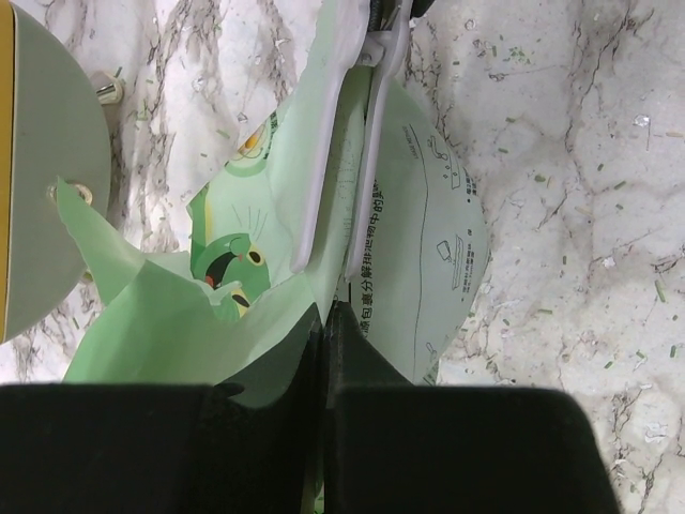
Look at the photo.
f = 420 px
closer to camera (point 331,174 vs point 621,61): Point 331,174.
closer one (point 141,247, point 363,373): Point 363,373.
dist point 141,247 to point 331,174: 0.29 metres.
camera-to-point 315,367 distance: 0.09 metres.
range point 363,373 to point 621,61: 0.25 metres.
Euclidean point 571,255–point 315,367: 0.23 metres.
